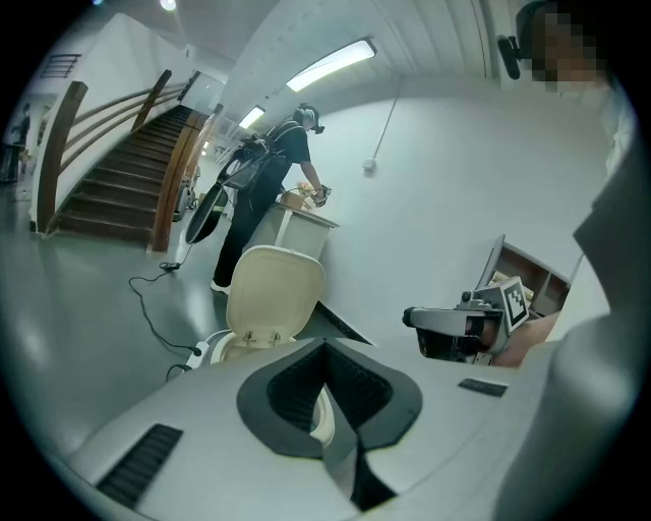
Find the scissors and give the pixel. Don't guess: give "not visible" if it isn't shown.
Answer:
not visible
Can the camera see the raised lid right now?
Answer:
yes
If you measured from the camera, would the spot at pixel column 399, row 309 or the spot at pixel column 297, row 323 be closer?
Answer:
the spot at pixel column 297, row 323
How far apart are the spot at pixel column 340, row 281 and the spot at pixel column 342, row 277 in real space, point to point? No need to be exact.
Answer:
39 mm
